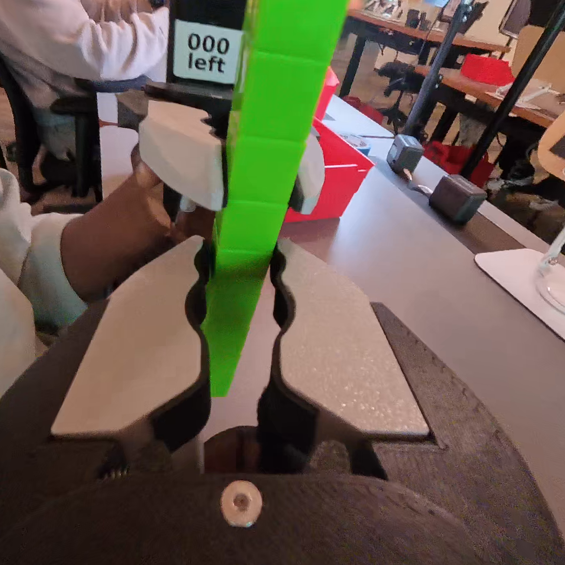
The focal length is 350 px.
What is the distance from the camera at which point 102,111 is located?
0.680 meters

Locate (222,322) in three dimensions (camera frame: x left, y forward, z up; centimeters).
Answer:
(2.5, 14.1, -1.6)

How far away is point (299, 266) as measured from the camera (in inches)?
4.32

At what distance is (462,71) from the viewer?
7.099 ft

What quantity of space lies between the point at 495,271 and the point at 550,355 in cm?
15.0

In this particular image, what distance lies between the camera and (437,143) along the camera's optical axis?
7.806ft

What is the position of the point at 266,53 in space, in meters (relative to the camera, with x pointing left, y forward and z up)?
(0.004, 0.077, 0.053)

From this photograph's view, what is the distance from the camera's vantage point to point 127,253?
0.296 meters

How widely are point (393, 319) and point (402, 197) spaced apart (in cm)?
67.2

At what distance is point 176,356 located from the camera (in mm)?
76

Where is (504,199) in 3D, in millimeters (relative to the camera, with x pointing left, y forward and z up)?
(-1497, 2570, 589)

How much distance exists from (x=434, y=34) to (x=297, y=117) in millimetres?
2666

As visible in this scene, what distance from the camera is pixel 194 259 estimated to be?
0.109m

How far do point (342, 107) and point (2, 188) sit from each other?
1033mm

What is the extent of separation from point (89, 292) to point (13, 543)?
317 mm

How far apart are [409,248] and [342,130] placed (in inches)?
19.27

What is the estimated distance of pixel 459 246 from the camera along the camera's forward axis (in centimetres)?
61.6

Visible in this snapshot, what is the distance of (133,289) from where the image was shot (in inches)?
3.69
